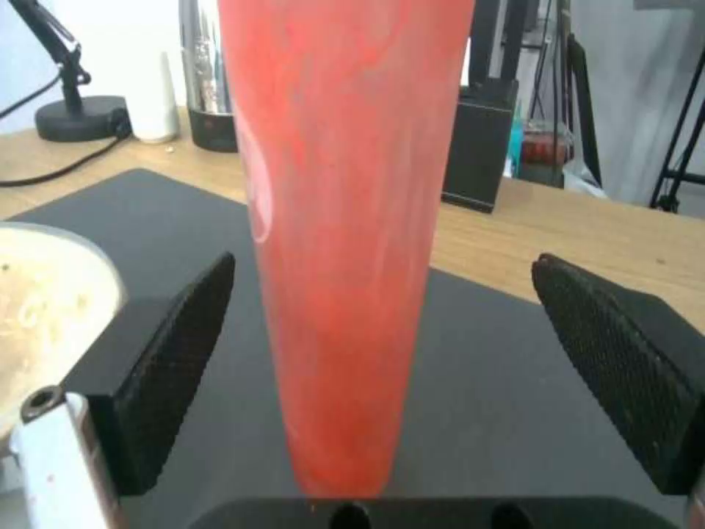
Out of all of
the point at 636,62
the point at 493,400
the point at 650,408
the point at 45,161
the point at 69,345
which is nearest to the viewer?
the point at 650,408

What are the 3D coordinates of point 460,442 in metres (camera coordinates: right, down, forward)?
(0.059, 0.075, 0.197)

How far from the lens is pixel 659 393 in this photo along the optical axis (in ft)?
0.245

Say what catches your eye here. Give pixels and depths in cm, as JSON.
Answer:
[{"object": "cup", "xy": [345, 220], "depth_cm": 10.0}]

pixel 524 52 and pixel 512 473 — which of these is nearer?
pixel 512 473

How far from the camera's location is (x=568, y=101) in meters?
2.172

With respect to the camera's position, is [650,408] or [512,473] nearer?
[650,408]

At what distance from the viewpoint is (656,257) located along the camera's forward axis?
358 mm

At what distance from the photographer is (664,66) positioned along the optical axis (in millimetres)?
2181

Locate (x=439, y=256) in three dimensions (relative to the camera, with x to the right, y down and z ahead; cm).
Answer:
(8.1, -0.5, 34.0)

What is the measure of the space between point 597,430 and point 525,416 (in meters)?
0.040

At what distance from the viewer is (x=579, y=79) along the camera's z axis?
1808 millimetres

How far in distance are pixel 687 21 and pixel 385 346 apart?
2836mm

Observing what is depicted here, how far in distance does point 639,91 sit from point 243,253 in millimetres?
2873

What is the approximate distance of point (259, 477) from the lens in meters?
0.179

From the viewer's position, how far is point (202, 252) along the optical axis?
1.073 feet

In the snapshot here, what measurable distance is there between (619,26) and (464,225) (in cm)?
265.0

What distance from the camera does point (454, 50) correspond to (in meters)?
0.094
